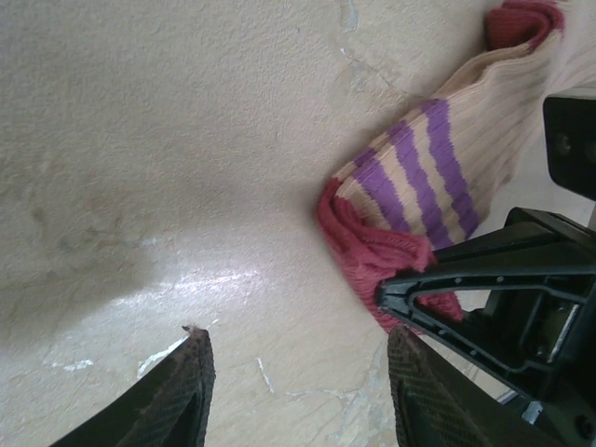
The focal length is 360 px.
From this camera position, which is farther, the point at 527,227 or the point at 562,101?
the point at 527,227

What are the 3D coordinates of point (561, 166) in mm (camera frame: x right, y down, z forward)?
(116, -24, 156)

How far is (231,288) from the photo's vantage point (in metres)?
0.131

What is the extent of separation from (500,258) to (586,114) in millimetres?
62

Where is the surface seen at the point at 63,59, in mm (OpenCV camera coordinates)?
(-56, -39, 86)

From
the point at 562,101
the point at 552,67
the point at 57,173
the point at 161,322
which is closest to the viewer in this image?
the point at 57,173

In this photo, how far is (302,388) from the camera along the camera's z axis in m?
0.168

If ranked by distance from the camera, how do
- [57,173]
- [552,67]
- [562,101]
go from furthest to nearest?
[552,67], [562,101], [57,173]

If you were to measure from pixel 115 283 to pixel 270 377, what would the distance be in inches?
3.16

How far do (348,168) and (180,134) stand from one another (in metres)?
0.068

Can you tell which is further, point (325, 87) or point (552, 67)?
point (552, 67)

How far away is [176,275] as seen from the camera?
118 millimetres

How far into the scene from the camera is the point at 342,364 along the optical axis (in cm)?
18.1

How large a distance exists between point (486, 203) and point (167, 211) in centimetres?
17.8

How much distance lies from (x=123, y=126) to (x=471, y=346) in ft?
0.501

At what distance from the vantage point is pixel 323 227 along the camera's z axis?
14.0 cm

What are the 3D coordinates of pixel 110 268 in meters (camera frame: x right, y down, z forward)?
(-0.054, 0.014, 0.105)

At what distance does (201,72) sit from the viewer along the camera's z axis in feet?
0.346

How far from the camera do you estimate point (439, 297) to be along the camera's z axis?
0.512 ft

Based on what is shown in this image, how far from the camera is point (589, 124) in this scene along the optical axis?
135mm

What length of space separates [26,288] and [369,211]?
119 mm

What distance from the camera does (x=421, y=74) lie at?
158 millimetres
